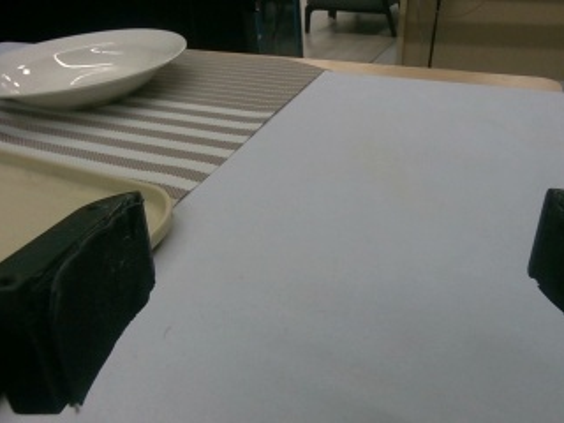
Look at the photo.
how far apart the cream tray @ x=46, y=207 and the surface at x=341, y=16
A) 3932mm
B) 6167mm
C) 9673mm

A

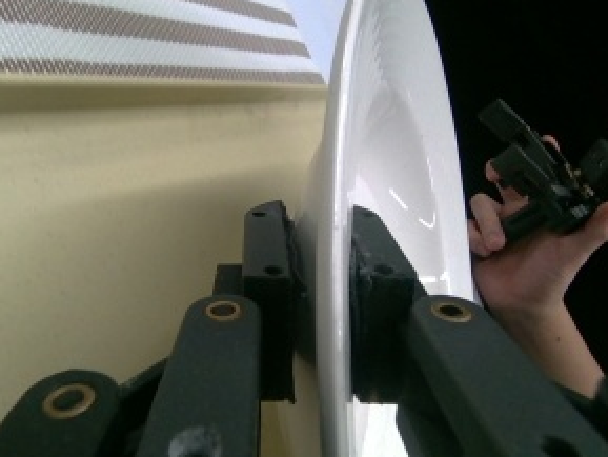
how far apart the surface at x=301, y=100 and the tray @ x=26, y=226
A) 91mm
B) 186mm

B

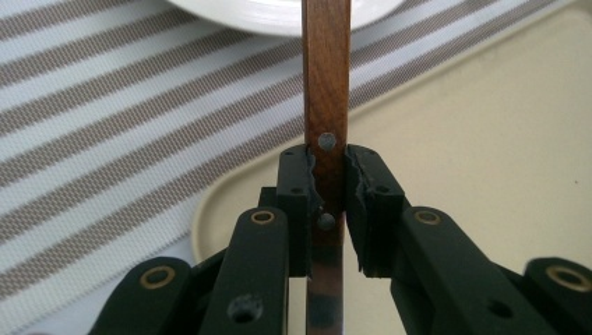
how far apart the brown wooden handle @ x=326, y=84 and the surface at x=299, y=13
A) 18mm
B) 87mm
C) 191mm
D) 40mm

B

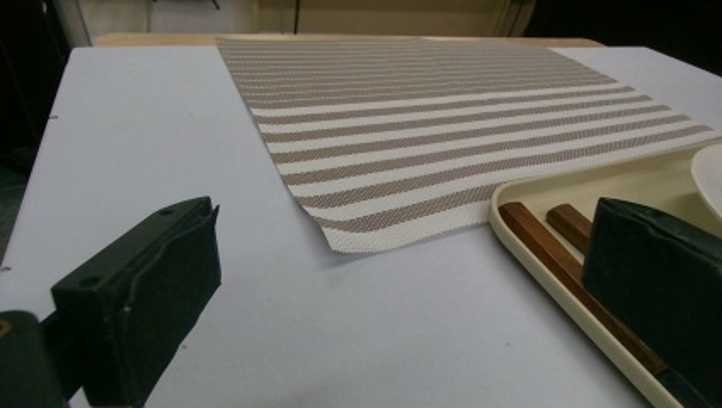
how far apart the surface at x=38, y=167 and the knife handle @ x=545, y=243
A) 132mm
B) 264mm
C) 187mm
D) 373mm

B

